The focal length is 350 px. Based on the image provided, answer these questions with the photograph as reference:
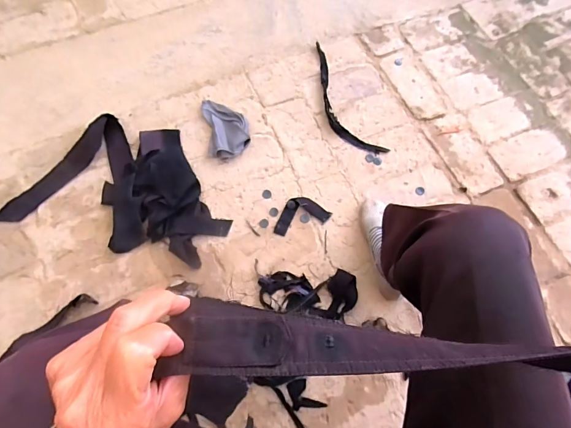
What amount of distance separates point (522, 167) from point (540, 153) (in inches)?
2.74

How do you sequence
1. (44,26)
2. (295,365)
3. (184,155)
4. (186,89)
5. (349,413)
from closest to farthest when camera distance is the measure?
1. (295,365)
2. (349,413)
3. (184,155)
4. (186,89)
5. (44,26)

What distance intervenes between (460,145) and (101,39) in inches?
41.63

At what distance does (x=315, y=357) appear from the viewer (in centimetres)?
21.6

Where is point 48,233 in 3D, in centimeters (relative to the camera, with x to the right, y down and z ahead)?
(-54.4, 4.6, 84.0)

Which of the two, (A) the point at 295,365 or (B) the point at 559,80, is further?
(B) the point at 559,80

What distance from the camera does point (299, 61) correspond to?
100.6 cm

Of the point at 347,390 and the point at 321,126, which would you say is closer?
the point at 347,390

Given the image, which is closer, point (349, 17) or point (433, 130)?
point (433, 130)

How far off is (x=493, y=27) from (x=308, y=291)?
0.980 meters

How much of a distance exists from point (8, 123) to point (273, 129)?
69.8 cm

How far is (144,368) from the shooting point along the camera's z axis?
6.96 inches

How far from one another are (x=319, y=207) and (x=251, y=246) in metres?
0.187

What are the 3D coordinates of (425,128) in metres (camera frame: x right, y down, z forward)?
(0.371, -0.226, 0.915)

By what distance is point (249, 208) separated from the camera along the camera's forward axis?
0.848 metres

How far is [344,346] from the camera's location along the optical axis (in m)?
0.223

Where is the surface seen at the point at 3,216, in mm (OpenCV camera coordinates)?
(-661, 5, 864)

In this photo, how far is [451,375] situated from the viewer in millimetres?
332

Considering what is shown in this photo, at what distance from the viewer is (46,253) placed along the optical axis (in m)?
0.825

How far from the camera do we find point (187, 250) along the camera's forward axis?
0.804m

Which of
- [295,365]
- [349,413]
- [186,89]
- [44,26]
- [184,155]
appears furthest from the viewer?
[44,26]

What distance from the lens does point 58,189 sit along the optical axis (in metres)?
0.880

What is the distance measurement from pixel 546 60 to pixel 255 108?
0.862m
